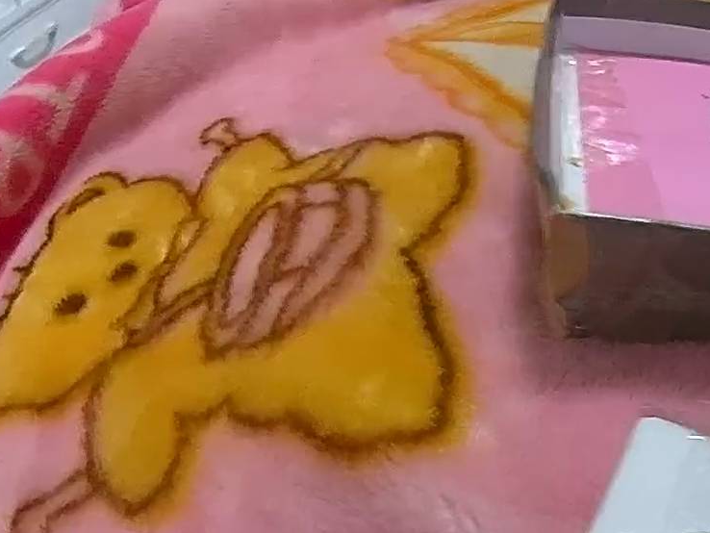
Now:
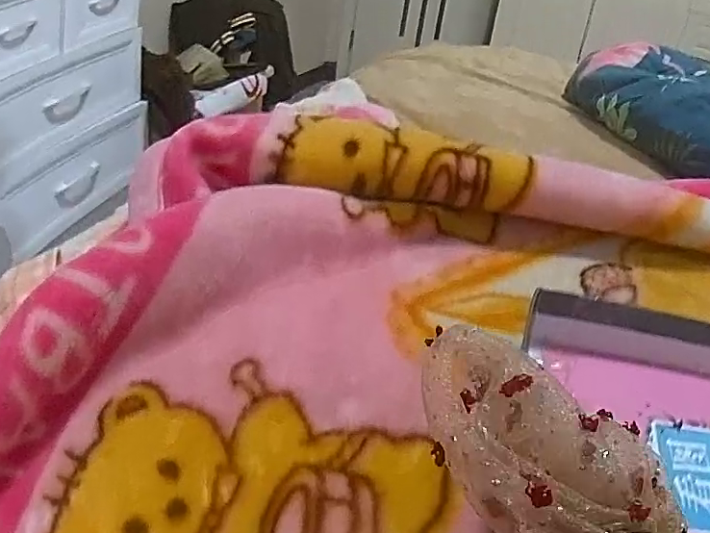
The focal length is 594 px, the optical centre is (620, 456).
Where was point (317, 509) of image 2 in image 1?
[293, 218]
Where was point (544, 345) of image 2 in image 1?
[575, 50]
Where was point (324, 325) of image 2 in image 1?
[310, 74]
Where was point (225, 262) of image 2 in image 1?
[192, 44]
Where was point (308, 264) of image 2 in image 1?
[290, 34]
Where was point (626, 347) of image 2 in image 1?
[676, 44]
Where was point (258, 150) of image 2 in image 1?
out of view
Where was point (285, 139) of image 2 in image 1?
out of view
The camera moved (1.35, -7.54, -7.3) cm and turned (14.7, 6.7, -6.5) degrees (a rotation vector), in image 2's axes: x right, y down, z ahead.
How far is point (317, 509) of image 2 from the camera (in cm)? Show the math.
Match in image 1: (293, 218)
Lens distortion: too large to triangulate
Depth: about 24.8 cm
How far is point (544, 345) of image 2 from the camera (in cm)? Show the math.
Match in image 1: (575, 50)
Lens distortion: too large to triangulate
Depth: about 38.1 cm
